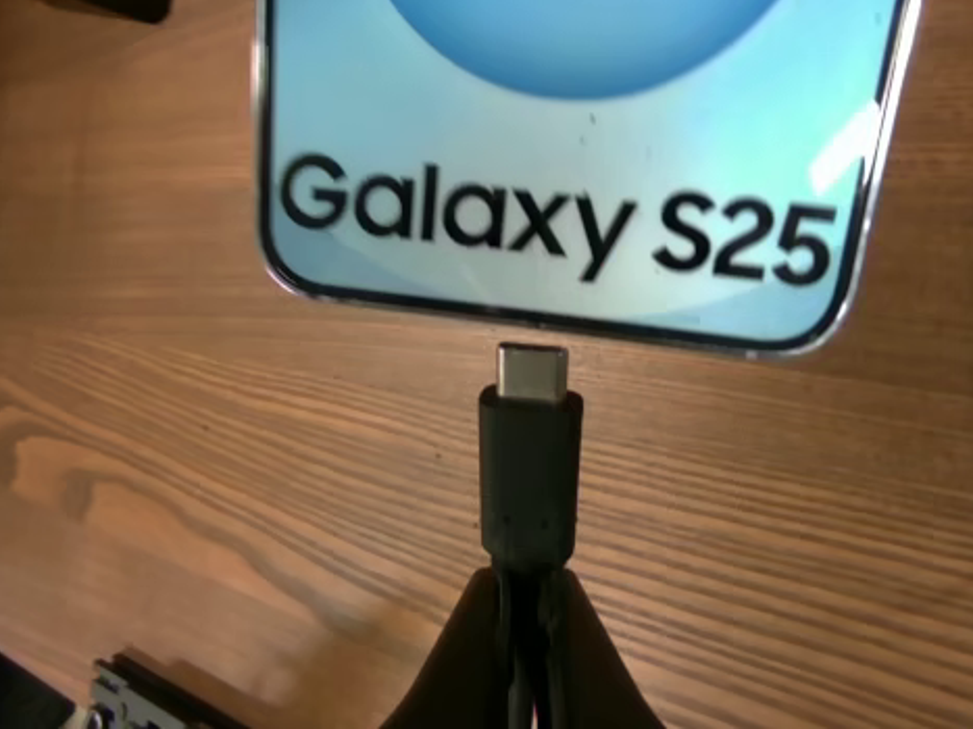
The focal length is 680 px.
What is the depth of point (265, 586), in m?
0.432
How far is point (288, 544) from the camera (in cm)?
42.3
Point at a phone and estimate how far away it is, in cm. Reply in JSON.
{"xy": [571, 155], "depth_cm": 7.5}
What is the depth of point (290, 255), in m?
0.082
